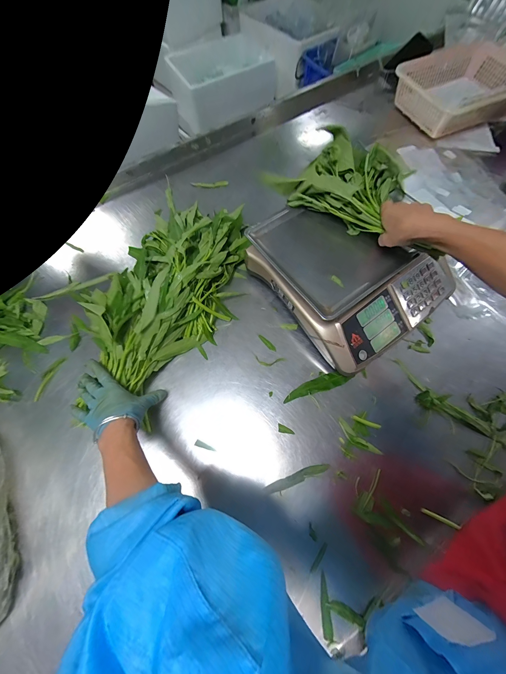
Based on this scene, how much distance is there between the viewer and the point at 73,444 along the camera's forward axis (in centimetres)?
48.1

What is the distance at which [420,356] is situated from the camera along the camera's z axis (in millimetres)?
529

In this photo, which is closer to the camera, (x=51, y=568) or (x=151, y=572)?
(x=151, y=572)

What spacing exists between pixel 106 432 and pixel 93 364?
15.3 cm

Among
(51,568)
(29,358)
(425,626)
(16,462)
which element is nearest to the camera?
(425,626)

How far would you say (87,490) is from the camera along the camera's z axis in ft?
1.493

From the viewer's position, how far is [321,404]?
0.496m

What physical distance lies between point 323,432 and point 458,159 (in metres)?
0.835

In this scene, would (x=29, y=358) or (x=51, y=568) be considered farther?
(x=29, y=358)

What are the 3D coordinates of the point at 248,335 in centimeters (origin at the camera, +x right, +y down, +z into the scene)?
(-1.0, -0.3, 55.3)

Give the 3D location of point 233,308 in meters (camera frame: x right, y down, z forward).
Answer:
(-0.044, -0.063, 0.574)

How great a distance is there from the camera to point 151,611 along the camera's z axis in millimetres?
184

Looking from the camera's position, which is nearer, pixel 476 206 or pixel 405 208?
pixel 405 208

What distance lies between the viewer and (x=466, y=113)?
68.7 cm

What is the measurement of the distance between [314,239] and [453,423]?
1.449 feet

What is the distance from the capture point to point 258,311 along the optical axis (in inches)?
22.46

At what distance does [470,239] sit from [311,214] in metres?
0.279

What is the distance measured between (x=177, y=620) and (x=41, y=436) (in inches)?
18.79

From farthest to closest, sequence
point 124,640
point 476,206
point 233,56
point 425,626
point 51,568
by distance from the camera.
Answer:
point 233,56 → point 476,206 → point 51,568 → point 124,640 → point 425,626

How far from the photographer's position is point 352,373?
1.589 feet

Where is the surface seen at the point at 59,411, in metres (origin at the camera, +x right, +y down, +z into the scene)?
(-0.377, 0.145, 0.501)

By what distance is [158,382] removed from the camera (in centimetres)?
51.8

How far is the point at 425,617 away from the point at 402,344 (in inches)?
18.05
